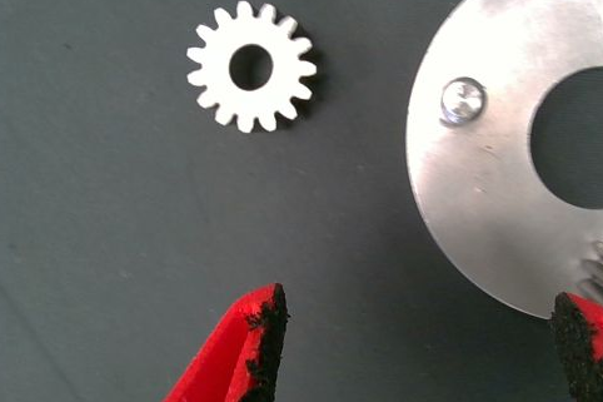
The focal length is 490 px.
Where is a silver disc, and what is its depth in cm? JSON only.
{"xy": [568, 10], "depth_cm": 16.7}
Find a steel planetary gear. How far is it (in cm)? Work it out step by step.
Pixel: (243, 31)
Opposite edges: (252, 8), (252, 129)
Size in pixels = 129 - 8 = 121 px
True size ≈ 3.9 cm
Depth = focal length × true size / size in pixels = 490 × 3.9 / 121 = 15.8 cm
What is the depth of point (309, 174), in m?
0.18
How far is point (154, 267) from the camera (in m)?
0.19
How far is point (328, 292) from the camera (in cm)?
18.6
